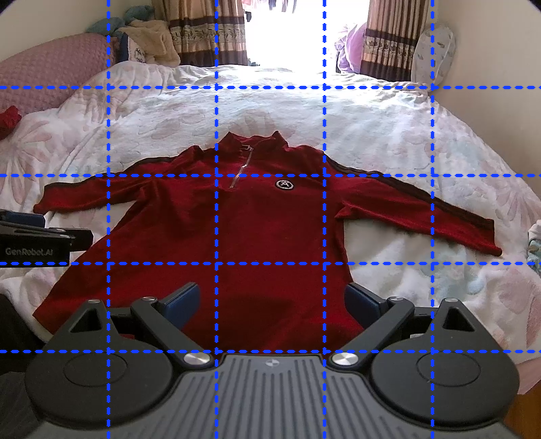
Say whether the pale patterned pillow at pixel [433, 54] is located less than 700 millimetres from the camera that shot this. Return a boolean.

false

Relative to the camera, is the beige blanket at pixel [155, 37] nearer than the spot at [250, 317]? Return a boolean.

false

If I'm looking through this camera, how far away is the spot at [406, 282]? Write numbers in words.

three hundred four millimetres

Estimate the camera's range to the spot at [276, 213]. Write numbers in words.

four hundred nine millimetres

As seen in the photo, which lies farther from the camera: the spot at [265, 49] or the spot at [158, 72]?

the spot at [265, 49]

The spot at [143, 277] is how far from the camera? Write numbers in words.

three hundred sixteen millimetres

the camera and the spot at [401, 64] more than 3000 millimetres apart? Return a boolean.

false

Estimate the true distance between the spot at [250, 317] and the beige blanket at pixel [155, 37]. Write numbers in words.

one thousand nine hundred twenty-six millimetres

